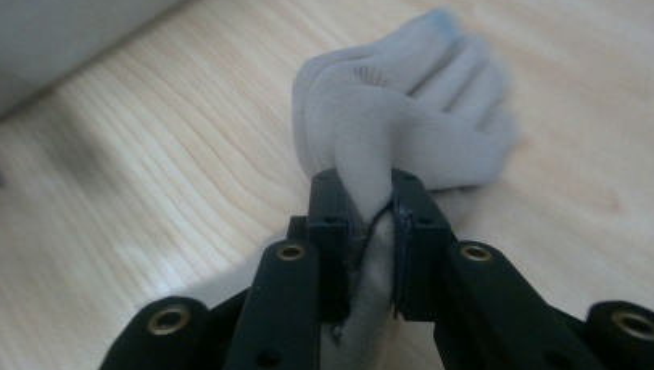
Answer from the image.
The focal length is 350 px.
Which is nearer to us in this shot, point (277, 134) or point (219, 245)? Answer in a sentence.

Point (219, 245) is nearer the lens.

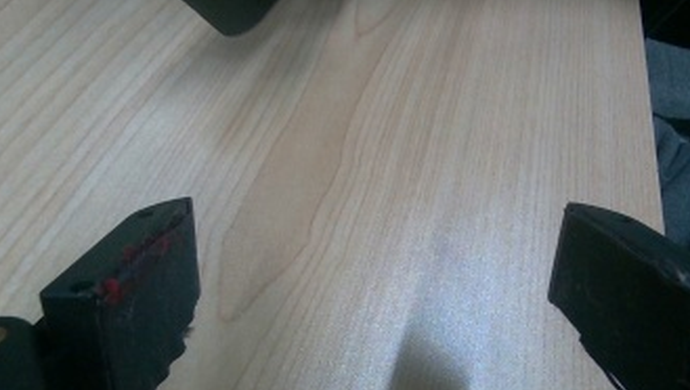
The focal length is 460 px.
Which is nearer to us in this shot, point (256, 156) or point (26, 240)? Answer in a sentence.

Point (26, 240) is nearer the lens.

